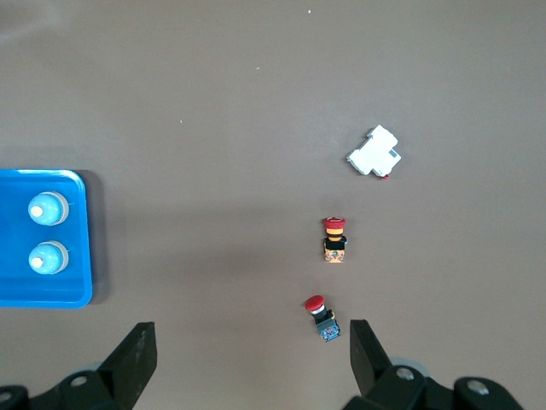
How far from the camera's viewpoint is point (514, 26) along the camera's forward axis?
54.6cm

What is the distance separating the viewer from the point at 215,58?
0.582 meters

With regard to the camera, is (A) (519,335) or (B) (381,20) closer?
(B) (381,20)

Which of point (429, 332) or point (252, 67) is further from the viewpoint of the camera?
point (429, 332)

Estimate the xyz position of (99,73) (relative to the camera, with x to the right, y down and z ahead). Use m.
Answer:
(-0.320, -0.243, 0.597)

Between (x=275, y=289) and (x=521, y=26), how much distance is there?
618mm

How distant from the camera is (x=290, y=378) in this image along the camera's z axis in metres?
0.652

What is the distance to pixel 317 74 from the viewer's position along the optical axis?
1.888 ft

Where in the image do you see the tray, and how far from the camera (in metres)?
[17, 295], 0.647 metres

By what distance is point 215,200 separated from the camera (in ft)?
2.015

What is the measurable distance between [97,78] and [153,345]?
1.982ft

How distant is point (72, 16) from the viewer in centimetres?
58.7

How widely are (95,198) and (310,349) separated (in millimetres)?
507

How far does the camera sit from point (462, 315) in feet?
2.018

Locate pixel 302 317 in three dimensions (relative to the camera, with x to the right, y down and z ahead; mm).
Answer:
(53, 213, 634)

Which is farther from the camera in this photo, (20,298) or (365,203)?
(20,298)

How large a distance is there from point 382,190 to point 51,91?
63.5 centimetres

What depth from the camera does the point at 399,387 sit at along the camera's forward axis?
9.8cm
